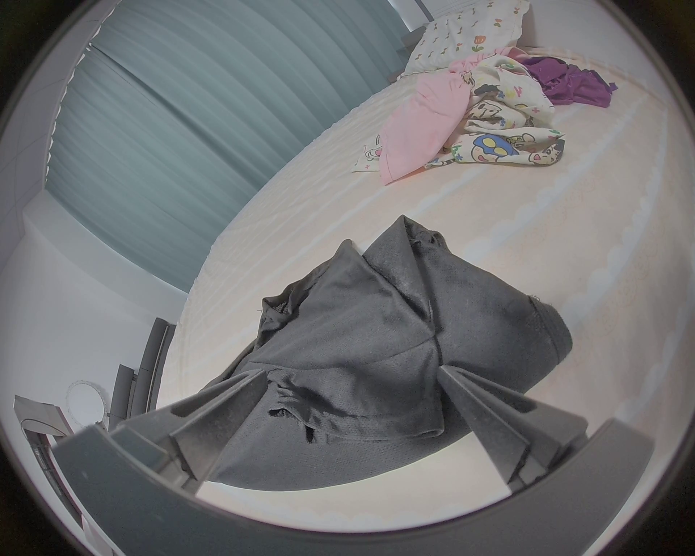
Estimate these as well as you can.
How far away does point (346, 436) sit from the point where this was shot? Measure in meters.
0.095 m.
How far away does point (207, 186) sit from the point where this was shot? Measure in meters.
1.213 m.
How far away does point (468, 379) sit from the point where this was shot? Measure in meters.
0.070 m.
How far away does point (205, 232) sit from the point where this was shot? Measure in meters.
1.497 m.
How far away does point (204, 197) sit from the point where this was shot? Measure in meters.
1.272 m.
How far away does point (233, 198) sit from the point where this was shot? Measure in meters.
1.345 m.
